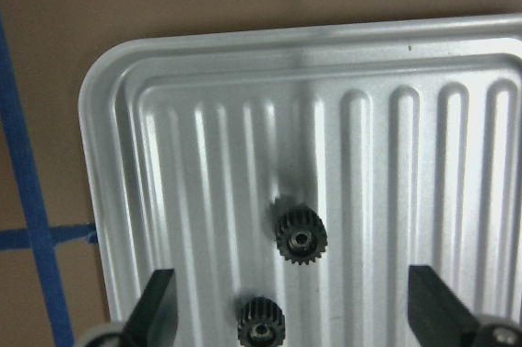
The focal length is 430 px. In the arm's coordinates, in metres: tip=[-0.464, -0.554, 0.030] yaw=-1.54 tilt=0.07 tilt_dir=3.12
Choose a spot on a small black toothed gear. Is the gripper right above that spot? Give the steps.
Small black toothed gear: at (261, 319)
Where the gripper would land: (287, 260)
Gap right in the image ≈ -0.011 m
Gap up in the image ≈ -0.029 m
Image right, in the arm's axes = (cos(yaw), sin(yaw)) = (cos(-1.54), sin(-1.54)) = (0.031, -1.000)
Image up, in the arm's axes = (-sin(yaw), cos(yaw)) = (1.000, 0.031)
Move = gap right · image right + gap up · image up = -0.011 · (0.031, -1.000) + (-0.029) · (1.000, 0.031) = (-0.029, 0.010) m
Goal = tip + move = (-0.464, -0.554) + (-0.029, 0.010) = (-0.493, -0.544) m
Length of the move = √((-0.029)² + 0.010²) = 0.031 m
Lined up (within 0.02 m)? 0.031 ≥ 0.02, so no
